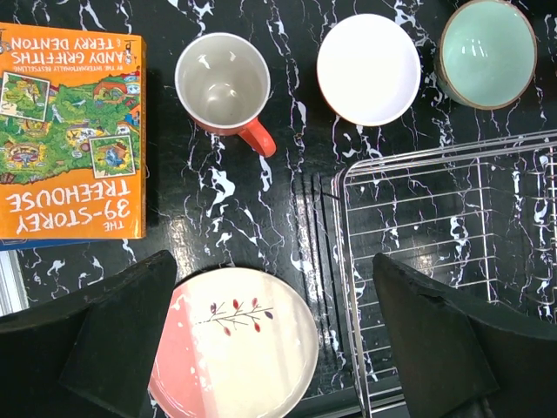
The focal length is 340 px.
### After a left-right flip of the image, is the orange-red mug to the left or right of the orange-and-green paperback book?
left

### In the picture, if the orange-red mug slid a little to the left, would the sideways gap between the orange-red mug and the orange-and-green paperback book widen?
no

